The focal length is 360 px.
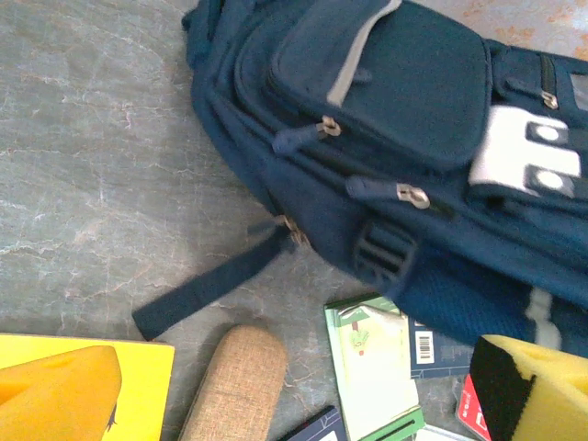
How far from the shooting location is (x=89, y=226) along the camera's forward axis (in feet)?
0.888

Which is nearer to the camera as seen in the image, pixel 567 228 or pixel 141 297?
pixel 567 228

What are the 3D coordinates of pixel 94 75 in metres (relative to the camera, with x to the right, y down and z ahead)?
(-0.159, -0.119, 0.292)

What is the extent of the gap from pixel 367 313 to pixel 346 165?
0.194 metres

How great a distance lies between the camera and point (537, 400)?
0.229 feet

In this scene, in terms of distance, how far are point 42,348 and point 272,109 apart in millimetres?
219

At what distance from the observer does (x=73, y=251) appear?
26.3 cm

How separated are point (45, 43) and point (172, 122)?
10.8cm

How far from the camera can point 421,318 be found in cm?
20.3

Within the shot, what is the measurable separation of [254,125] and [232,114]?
2.1 centimetres

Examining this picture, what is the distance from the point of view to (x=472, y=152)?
22.8cm

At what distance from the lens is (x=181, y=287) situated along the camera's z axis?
0.296m

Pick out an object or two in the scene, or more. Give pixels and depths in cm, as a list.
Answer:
- loose strap (211, 286): 30.8 cm
- bag (395, 138): 22.3 cm

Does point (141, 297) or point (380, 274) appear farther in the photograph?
point (141, 297)

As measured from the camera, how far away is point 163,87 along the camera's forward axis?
0.320m

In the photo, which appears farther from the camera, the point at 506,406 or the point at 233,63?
the point at 233,63

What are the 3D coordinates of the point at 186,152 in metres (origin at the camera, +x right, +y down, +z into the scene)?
(-0.091, -0.062, 0.320)

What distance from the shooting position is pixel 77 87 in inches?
11.20
